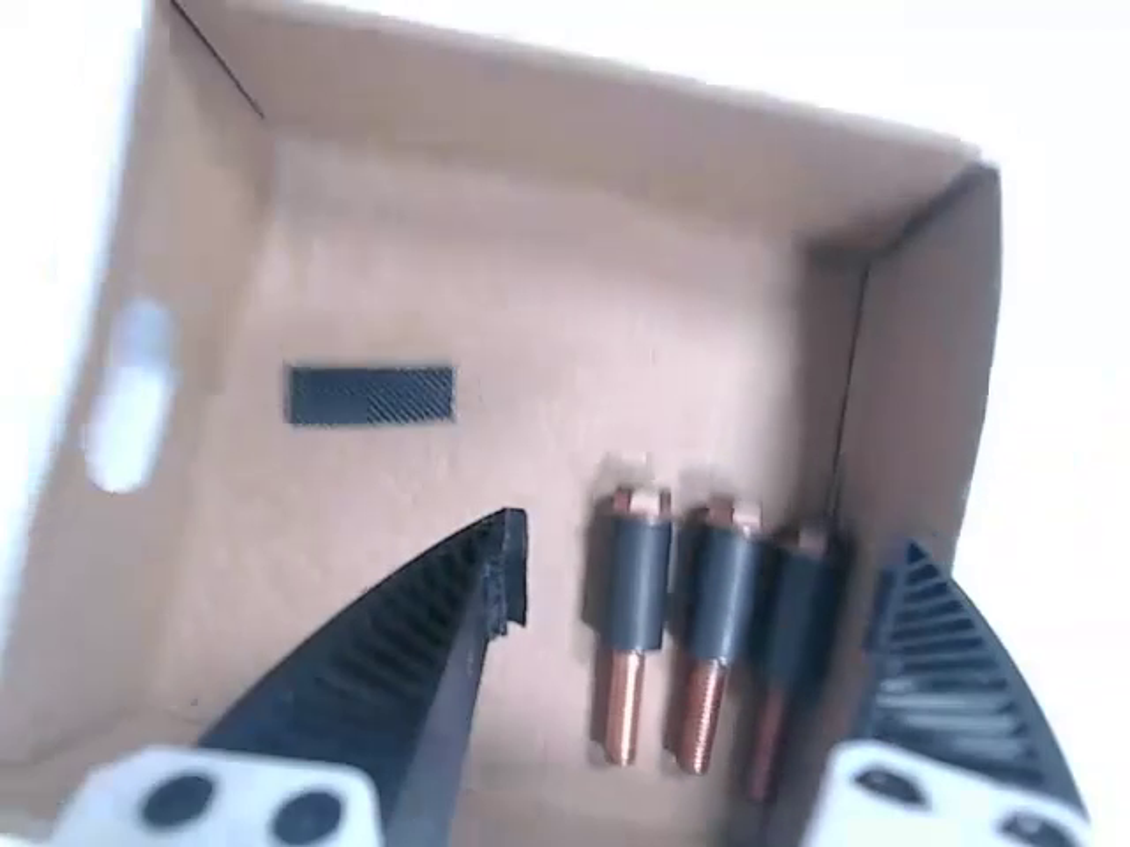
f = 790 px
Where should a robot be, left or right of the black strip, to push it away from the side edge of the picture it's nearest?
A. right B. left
B
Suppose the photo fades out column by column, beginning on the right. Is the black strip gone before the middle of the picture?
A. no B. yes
A
